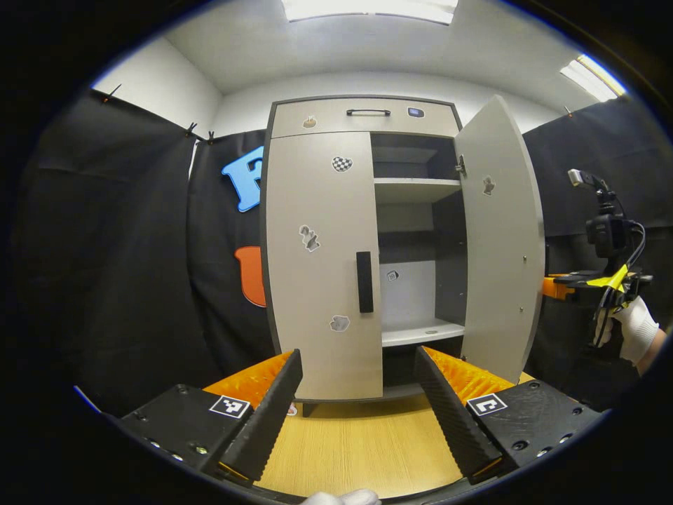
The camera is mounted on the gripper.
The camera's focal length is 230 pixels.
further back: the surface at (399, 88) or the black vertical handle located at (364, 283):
The surface at (399, 88).
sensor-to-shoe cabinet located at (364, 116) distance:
0.477 m.
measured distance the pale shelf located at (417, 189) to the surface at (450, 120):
0.252 m.
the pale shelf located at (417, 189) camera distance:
0.540 m.
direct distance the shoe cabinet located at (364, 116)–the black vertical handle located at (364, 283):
0.473 m.
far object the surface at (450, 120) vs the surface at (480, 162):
The surface at (450, 120).
